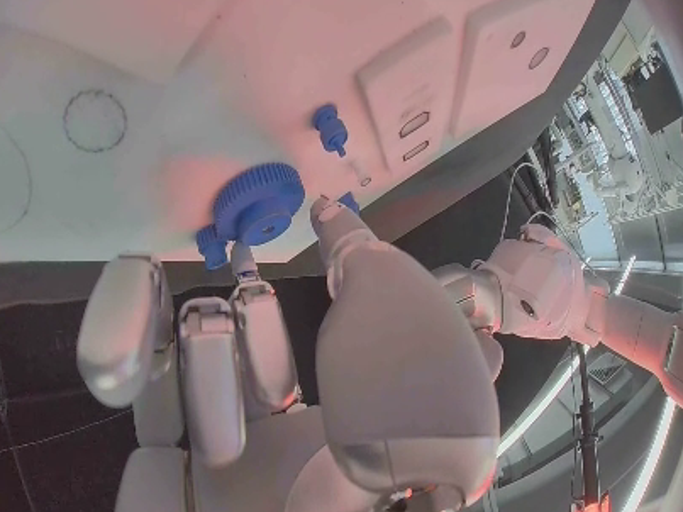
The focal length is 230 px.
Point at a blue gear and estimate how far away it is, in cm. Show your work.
Position in the image: (256, 207)
Opposite edges: (214, 220), (304, 190)
Span in the image = sqrt((304 - 214)**2 + (220 - 190)**2) = 95 px
Physical span ~ 5.7 cm
Depth = focal length * physical span / span in the image = 230 * 5.7 / 95 = 13.8 cm
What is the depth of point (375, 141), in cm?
14.9
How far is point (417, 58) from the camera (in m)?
0.084
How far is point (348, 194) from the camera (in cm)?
20.6
